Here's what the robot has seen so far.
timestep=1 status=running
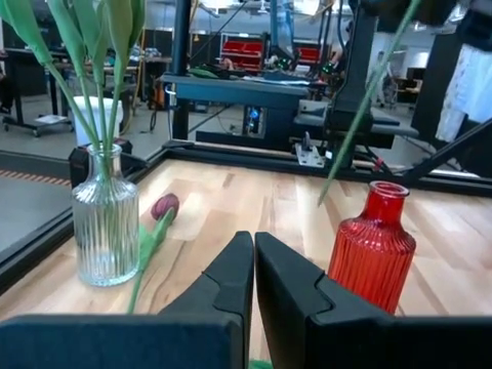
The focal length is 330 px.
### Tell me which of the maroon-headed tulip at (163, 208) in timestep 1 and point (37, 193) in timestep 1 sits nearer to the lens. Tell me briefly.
the maroon-headed tulip at (163, 208) in timestep 1

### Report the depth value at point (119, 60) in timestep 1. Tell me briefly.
23.5cm, roughly.

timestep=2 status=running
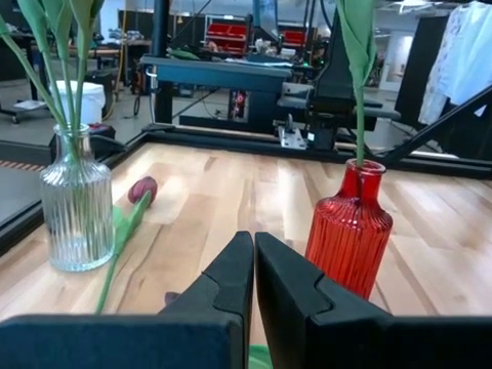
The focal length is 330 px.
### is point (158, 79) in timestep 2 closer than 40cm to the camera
No

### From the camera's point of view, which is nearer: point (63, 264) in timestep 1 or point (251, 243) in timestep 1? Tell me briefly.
Point (251, 243) in timestep 1 is the nearer one.

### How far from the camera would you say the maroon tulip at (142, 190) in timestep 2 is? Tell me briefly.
Around 40.7cm.

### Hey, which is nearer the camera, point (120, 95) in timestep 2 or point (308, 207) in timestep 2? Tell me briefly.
Going with point (308, 207) in timestep 2.

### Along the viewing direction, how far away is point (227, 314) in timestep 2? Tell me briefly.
Approximately 5.7cm.

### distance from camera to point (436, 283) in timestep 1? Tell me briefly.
Point (436, 283) in timestep 1 sits about 37.6cm away.

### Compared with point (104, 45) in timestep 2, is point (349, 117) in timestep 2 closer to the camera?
Yes

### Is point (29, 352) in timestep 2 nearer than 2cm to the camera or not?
No

